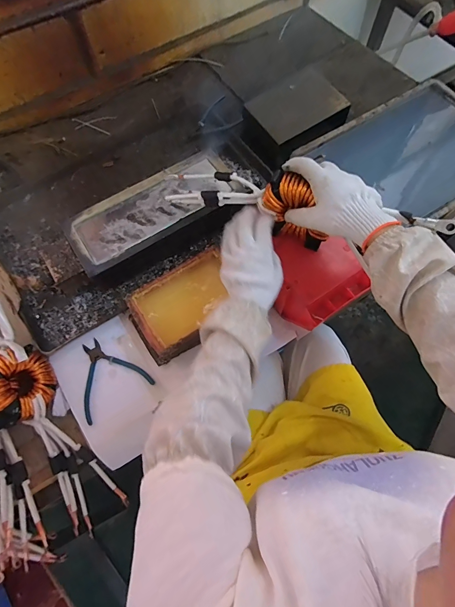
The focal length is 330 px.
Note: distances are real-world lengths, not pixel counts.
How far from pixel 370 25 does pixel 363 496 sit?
1.567 meters

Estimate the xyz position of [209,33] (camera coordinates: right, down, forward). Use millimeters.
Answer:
(-52, -778, 957)

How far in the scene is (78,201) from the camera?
2.488ft

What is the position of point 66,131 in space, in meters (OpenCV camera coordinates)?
(-0.415, -0.441, 0.856)

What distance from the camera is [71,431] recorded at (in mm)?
582

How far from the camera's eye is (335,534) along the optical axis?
8.74 inches

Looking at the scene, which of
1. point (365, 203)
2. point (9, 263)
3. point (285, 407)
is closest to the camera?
point (365, 203)

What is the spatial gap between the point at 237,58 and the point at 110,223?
0.693 meters

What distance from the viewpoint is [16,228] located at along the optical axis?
0.736m

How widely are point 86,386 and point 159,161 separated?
1.727ft

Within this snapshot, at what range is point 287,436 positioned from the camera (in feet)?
1.734

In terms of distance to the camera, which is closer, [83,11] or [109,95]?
[83,11]

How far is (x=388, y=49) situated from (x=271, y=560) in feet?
5.212

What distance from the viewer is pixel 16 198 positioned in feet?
2.532

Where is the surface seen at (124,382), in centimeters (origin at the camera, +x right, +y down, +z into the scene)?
(-18.8, 14.3, 60.8)

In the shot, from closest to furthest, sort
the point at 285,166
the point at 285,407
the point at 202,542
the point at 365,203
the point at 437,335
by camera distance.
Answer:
1. the point at 202,542
2. the point at 437,335
3. the point at 365,203
4. the point at 285,166
5. the point at 285,407

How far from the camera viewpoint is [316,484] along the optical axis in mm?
265

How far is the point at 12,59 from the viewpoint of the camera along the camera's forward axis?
768 millimetres

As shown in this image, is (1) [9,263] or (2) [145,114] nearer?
(1) [9,263]

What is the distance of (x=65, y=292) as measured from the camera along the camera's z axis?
671mm

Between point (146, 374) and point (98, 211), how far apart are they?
326 millimetres

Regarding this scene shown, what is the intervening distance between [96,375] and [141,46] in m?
0.873

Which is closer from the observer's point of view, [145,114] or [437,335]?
[437,335]
